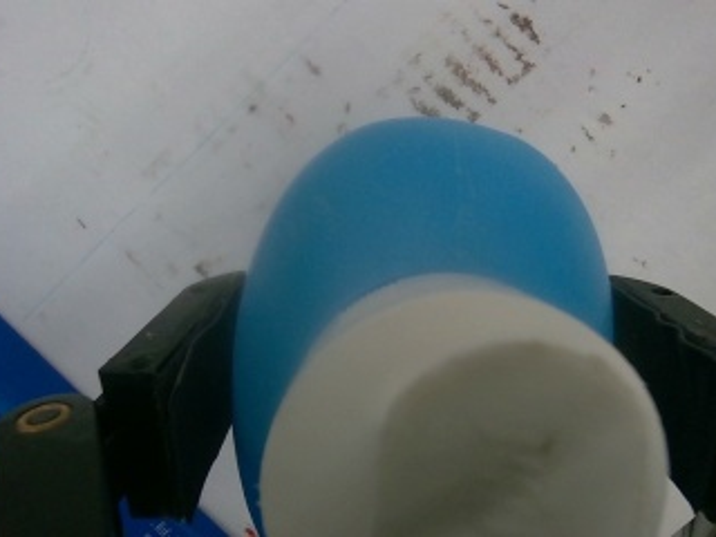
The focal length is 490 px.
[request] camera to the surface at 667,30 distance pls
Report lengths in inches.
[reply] 8
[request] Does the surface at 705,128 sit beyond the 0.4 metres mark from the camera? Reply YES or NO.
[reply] NO
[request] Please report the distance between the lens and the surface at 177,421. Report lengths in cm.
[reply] 7
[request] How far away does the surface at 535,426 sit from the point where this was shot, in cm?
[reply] 6
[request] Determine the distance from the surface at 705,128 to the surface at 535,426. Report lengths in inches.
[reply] 9
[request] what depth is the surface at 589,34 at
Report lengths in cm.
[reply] 21
